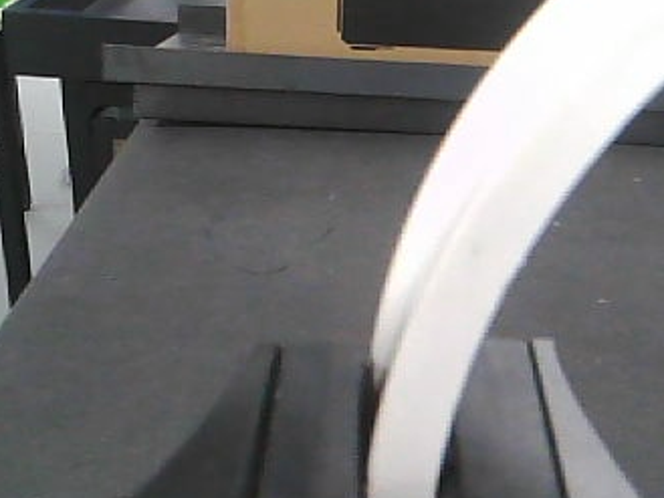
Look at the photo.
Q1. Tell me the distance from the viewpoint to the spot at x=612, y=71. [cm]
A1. 8.1 centimetres.

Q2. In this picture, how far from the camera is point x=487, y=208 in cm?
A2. 8.5 centimetres.

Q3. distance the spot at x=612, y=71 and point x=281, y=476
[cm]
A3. 4.3 centimetres.

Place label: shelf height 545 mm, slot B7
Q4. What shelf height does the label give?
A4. 545 mm

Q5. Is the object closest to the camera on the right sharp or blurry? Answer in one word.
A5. Blurry

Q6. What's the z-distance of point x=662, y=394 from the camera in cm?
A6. 65.7 centimetres.

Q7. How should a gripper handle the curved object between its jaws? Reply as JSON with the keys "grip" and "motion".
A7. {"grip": "firm enough to stop it slipping, but not so hard that it gets crushed", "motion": "slow and smooth, keeping the curved part clear of nearby things"}

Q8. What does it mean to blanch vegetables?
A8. Boil them briefly, then cool them in ice water.

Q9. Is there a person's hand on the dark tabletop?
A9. No, no hand is visible.

